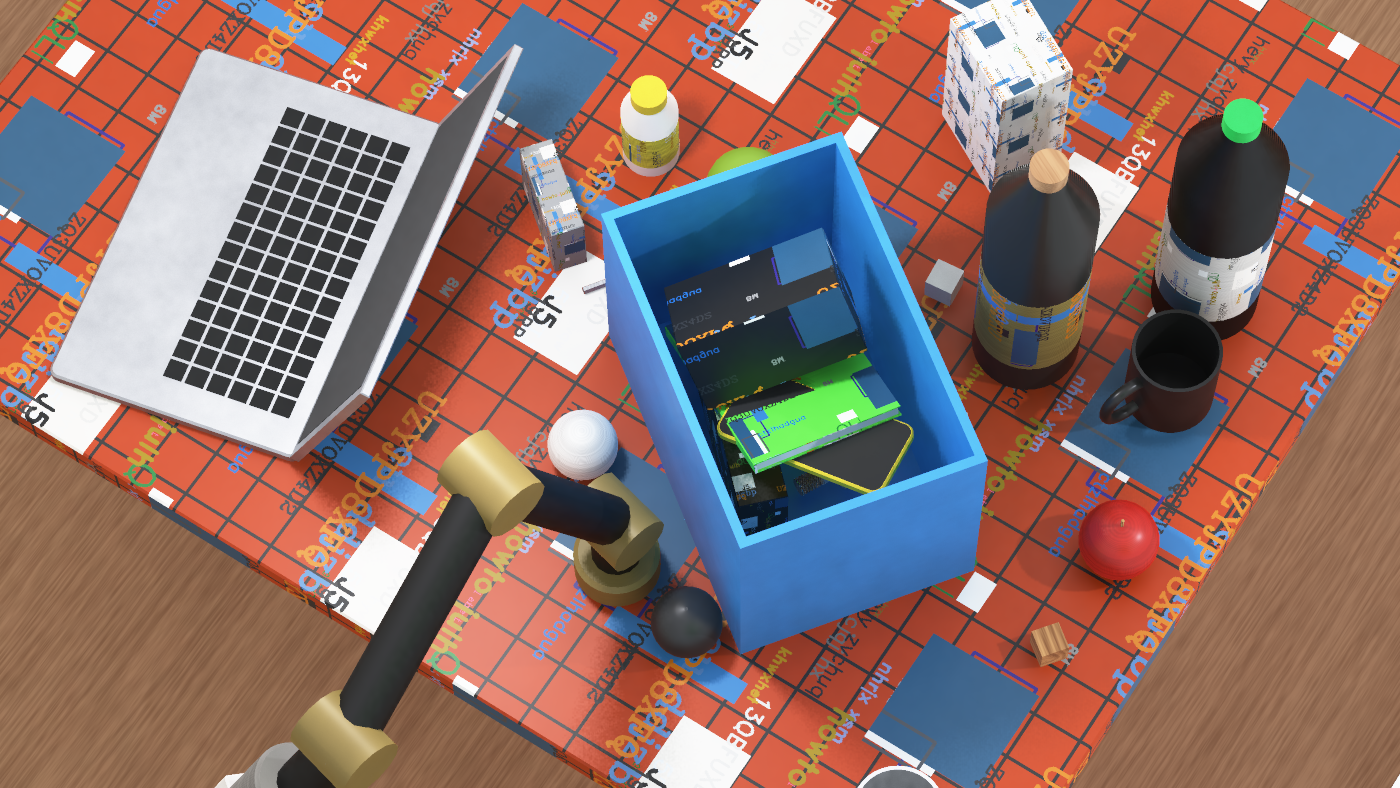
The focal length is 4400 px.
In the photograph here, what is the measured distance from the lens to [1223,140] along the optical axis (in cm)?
334.9

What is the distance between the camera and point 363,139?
12.027 ft

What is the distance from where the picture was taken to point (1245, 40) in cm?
371.2

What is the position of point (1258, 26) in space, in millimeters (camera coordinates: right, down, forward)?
(472, -311, 3717)

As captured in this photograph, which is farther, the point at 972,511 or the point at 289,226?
the point at 289,226

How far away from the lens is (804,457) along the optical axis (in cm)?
339.0

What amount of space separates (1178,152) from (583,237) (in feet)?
1.653

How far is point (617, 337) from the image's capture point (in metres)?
3.558

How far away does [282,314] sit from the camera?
3600 mm

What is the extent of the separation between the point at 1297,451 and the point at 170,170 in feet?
4.187

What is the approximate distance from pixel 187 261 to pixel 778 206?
19.82 inches

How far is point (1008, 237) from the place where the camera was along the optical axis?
11.045ft

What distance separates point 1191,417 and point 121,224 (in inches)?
35.17

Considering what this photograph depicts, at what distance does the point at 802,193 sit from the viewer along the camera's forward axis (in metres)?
3.485

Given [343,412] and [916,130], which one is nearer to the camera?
[343,412]

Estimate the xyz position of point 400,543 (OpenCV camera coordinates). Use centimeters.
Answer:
(-24.0, 12.0, 352.9)

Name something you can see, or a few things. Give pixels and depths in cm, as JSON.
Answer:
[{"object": "box", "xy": [553, 205], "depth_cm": 357.8}, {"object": "bottle", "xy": [650, 127], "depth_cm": 359.2}]
